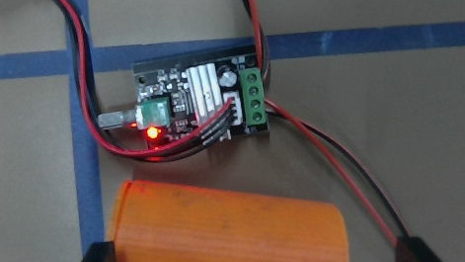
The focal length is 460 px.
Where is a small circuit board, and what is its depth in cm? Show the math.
Location: (184, 89)
Edge pixels: (137, 104), (262, 89)
Size in the image = √((262 − 137)² + (104 − 89)²) = 126 px
Real size ≈ 4.9 cm
Distance = focal length × real size / size in the image = 460 × 4.9 / 126 = 17.9 cm
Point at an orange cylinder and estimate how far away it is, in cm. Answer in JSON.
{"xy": [205, 254], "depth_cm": 14.9}
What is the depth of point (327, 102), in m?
0.19
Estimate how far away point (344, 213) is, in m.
0.19
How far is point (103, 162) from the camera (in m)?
0.19
